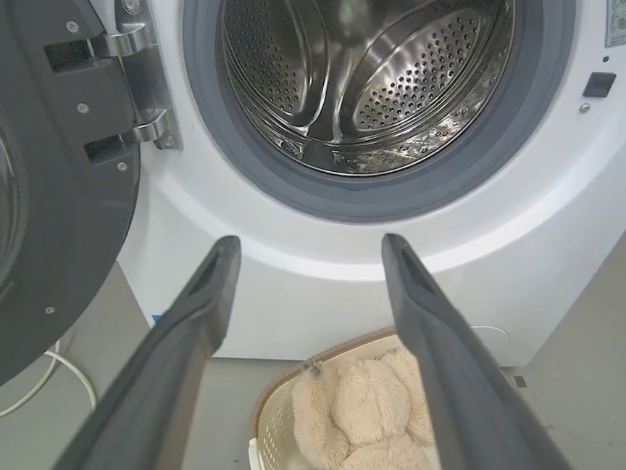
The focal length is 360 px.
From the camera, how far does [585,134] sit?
1.092ft

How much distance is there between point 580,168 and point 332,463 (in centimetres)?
41.4

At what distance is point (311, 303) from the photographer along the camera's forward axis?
49.3cm

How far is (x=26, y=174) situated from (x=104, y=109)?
3.01 inches

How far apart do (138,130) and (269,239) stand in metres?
0.192

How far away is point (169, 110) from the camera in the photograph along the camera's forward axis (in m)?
0.341

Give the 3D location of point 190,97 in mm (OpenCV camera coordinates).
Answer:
(-120, -133, 338)

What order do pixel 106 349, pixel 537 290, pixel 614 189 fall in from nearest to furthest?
pixel 614 189 < pixel 537 290 < pixel 106 349

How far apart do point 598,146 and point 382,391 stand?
1.169ft

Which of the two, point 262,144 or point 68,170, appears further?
point 262,144

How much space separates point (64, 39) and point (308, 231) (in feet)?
0.953

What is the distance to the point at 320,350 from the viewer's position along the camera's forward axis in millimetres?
569

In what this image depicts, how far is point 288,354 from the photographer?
0.582m

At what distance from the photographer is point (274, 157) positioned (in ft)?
1.387

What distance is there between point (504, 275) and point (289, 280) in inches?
10.79

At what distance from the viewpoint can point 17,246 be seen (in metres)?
0.288

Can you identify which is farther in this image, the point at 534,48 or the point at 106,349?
the point at 106,349

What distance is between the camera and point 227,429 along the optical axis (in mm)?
542

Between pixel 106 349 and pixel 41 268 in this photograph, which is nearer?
pixel 41 268

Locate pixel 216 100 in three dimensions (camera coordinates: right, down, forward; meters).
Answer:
(-0.094, -0.129, 0.335)

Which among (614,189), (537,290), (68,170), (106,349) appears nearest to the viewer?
(68,170)

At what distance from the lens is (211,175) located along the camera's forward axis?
0.391 metres

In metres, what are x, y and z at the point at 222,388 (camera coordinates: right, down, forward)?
(-0.152, 0.254, 0.591)
